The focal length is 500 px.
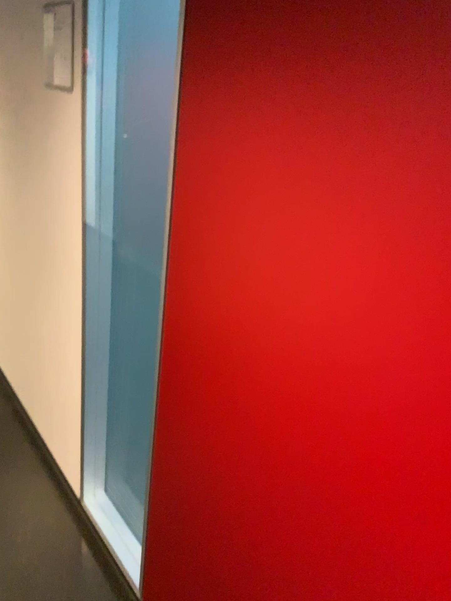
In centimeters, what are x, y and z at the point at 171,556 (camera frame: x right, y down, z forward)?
(-14, 69, 133)

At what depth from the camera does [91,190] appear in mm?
1429

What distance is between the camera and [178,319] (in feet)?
3.62

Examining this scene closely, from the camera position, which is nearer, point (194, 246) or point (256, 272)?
point (256, 272)

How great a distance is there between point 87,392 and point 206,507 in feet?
2.34

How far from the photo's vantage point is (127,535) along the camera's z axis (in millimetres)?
1705

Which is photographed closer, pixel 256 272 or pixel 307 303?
pixel 307 303

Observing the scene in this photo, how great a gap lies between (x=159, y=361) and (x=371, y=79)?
30.6 inches

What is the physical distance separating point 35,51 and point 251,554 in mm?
1540

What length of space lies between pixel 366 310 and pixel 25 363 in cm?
190

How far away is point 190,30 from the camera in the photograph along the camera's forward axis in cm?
92

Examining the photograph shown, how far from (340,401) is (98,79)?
3.47 ft

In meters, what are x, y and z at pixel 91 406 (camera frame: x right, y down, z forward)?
(-0.46, 0.38, 1.72)

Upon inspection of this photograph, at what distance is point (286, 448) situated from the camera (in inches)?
34.8

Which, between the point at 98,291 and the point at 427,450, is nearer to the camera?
the point at 427,450

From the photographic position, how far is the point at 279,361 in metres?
0.86

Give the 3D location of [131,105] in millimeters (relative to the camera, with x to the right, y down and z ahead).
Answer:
(-251, -508, 1359)

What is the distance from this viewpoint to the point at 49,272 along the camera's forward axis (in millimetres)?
1771

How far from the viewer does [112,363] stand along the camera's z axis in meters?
1.69

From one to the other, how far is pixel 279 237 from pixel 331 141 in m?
0.18

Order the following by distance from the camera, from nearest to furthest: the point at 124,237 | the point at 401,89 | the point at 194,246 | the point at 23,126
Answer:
the point at 401,89 → the point at 194,246 → the point at 124,237 → the point at 23,126

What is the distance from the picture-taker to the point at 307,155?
2.43 ft

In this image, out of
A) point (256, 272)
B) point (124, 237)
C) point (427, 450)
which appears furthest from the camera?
point (124, 237)
